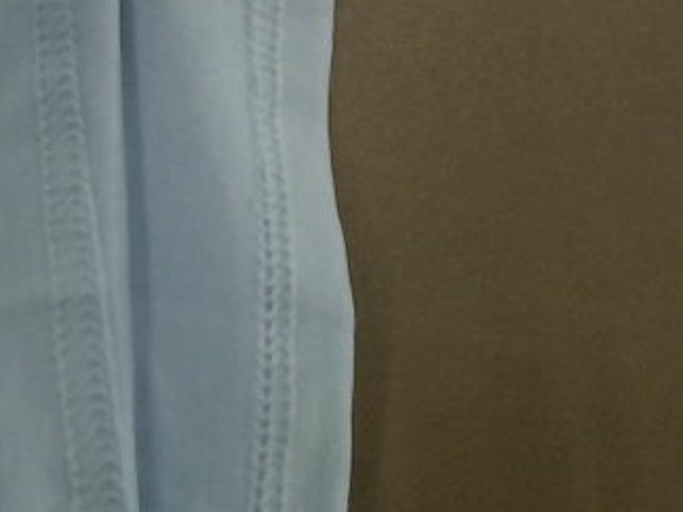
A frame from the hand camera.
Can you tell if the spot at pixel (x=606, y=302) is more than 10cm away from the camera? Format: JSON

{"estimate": true}

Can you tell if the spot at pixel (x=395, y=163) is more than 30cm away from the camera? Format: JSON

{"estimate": false}

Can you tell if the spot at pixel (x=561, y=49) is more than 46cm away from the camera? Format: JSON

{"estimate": false}

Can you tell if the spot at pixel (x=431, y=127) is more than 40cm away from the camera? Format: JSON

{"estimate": false}

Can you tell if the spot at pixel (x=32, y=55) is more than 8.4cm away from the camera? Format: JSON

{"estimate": true}

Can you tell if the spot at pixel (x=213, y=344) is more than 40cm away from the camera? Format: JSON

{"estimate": false}

